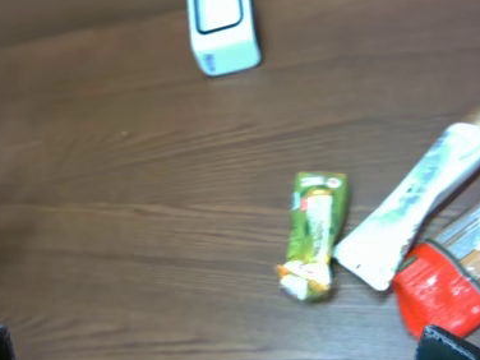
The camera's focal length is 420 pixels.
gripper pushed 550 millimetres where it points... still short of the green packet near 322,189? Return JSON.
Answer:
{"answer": false}
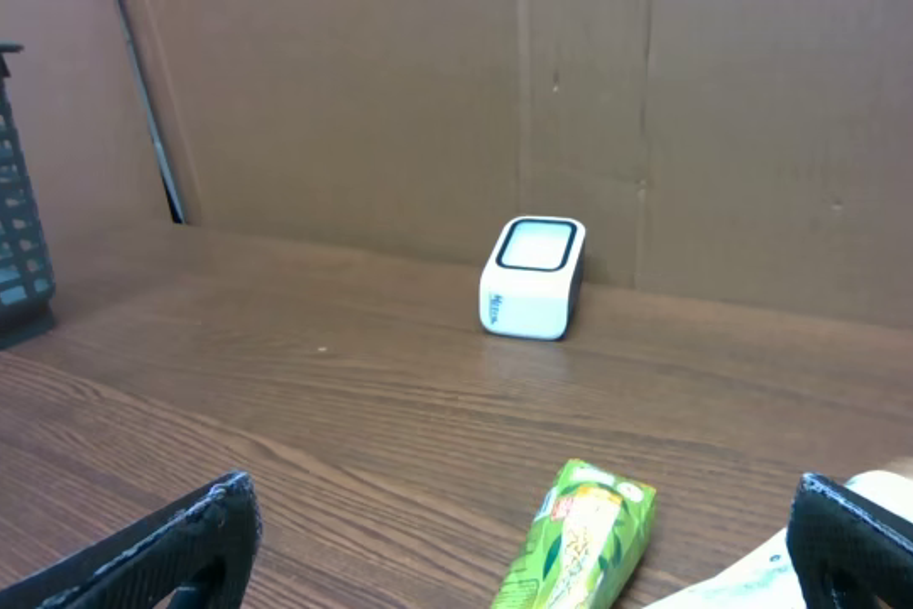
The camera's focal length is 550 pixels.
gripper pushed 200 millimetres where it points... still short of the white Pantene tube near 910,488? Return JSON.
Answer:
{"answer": false}
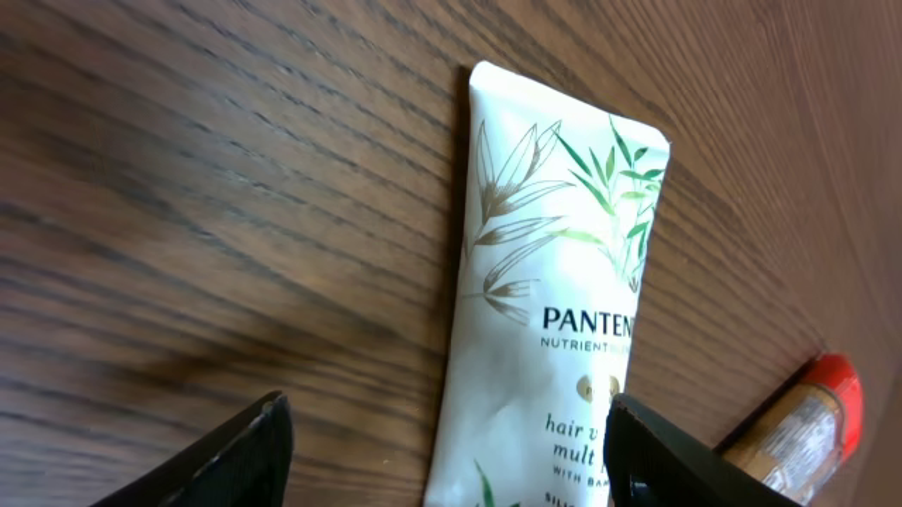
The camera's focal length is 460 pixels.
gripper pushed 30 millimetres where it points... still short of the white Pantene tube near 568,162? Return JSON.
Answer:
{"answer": true}
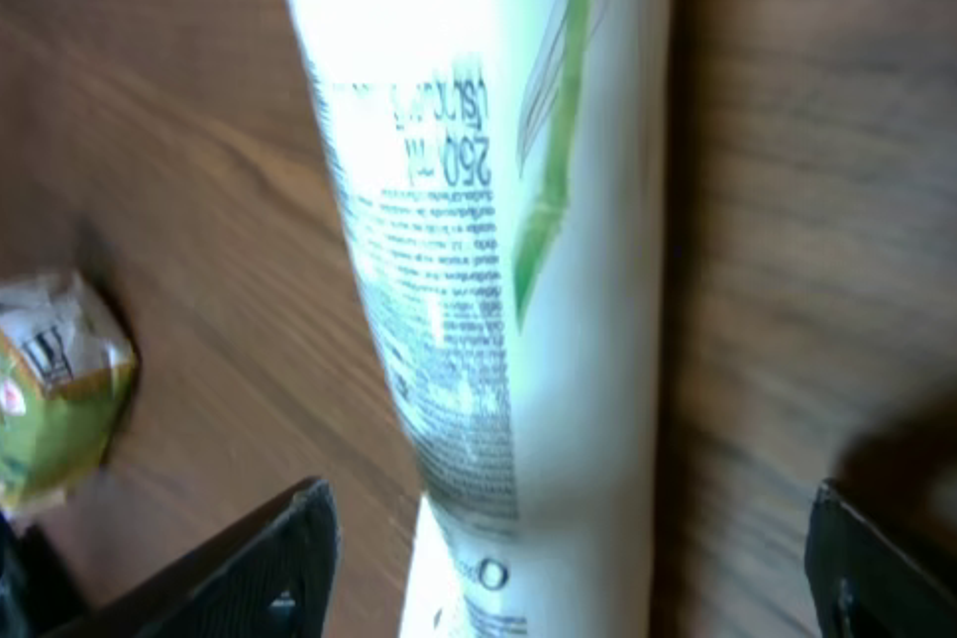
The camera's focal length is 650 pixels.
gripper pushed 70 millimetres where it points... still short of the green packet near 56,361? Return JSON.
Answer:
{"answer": true}
